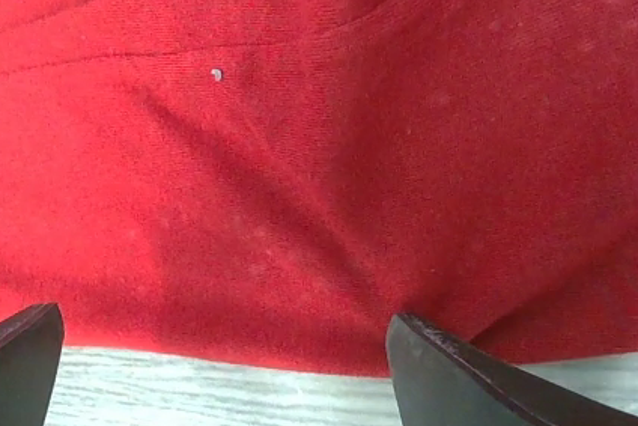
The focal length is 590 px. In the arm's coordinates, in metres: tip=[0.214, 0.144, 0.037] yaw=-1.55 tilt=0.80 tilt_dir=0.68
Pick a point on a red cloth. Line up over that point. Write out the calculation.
Red cloth: pixel (449, 124)
Spot straight below the gripper: (263, 301)
Offset right in the picture ~ 0.046 m
Offset up in the picture ~ 0.051 m
Picture right, in the arm's axes = (cos(yaw), sin(yaw)) = (cos(-1.55), sin(-1.55)) = (0.021, -1.000)
Picture up, in the arm's axes = (-sin(yaw), cos(yaw)) = (1.000, 0.021)
Move = offset right * picture right + offset up * picture up = 0.046 * (0.021, -1.000) + 0.051 * (1.000, 0.021) = (0.052, -0.045) m
Goal = tip + move = (0.214, 0.144) + (0.052, -0.045) = (0.266, 0.099) m
Distance to move = sqrt(0.052**2 + (-0.045)**2) = 0.069 m
Lined up already (within 0.02 m)? 0.069 >= 0.02, so no
